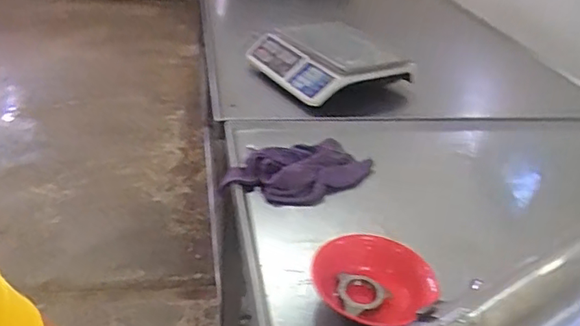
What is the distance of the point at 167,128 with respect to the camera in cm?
237.2

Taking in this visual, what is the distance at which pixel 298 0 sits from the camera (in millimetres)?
1664

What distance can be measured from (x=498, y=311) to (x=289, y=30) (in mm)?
982

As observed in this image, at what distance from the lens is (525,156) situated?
1.283 meters

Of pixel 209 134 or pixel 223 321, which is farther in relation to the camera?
pixel 209 134

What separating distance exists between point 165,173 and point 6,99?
2.848 ft

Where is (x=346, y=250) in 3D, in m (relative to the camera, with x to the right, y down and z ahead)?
(0.084, 0.129, 0.766)

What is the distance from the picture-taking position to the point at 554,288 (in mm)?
636

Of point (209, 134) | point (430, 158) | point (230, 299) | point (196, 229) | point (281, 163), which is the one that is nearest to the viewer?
point (281, 163)

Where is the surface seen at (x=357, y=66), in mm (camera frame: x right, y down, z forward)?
(166, -236, 1270)

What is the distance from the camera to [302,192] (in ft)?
3.045

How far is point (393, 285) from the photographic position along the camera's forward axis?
73.5 centimetres

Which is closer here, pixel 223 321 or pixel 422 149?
pixel 422 149

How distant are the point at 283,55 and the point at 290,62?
38 millimetres

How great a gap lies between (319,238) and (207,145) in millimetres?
1420

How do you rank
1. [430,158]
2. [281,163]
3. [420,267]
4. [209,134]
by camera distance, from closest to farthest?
[420,267] < [281,163] < [430,158] < [209,134]

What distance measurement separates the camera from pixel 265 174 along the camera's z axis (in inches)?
36.93

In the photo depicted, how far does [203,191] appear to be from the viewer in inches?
80.15

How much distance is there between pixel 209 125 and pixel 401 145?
1.189 m

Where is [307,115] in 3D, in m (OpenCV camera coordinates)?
(0.041, -0.107, 1.181)

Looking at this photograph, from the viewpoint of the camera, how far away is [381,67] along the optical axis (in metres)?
1.355

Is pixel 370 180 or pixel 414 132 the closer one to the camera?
pixel 370 180

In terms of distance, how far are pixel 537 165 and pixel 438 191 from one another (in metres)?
0.385
